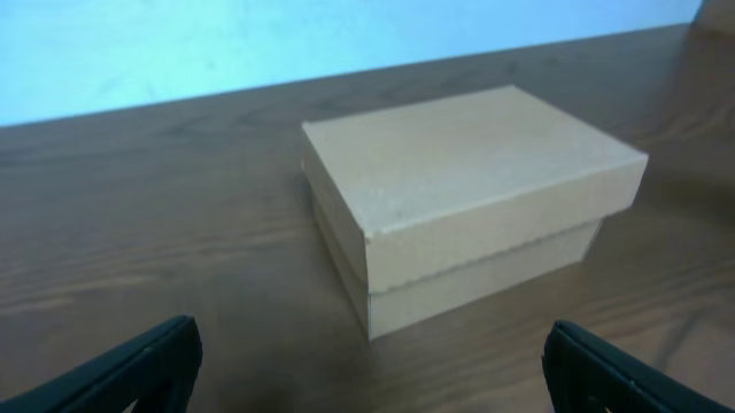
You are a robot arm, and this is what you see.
Along where the gripper points, the separation between its tips and the box at pixel x=467, y=184 is 13.6 centimetres.
The lateral move that lines the hand up with the box at pixel x=467, y=184 is 5.9 centimetres to the right.
